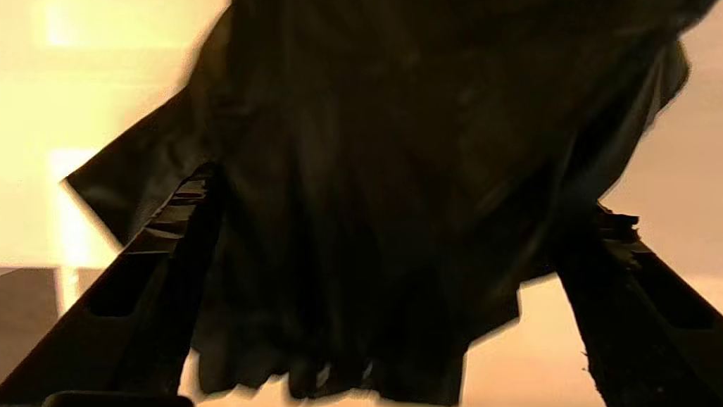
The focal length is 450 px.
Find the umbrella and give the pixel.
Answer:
(395,162)

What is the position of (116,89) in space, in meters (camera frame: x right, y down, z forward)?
(-0.096, -0.045, 0.172)

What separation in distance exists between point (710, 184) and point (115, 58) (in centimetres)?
23.5

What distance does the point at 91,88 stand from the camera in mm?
172

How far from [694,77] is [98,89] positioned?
0.23m

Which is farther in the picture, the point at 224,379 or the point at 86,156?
the point at 86,156

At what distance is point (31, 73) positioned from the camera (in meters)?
0.17

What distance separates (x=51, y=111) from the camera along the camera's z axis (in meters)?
0.17

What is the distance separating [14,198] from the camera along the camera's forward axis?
17.7 centimetres

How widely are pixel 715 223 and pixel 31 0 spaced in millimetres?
279

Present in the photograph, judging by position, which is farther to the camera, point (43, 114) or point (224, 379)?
point (43, 114)

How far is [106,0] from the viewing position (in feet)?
0.55

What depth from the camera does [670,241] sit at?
183 millimetres

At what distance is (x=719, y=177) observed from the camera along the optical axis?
178 mm

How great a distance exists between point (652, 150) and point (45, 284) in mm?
764

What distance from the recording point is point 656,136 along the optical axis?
17.7cm

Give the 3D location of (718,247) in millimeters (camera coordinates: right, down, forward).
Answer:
(141, 17, 183)
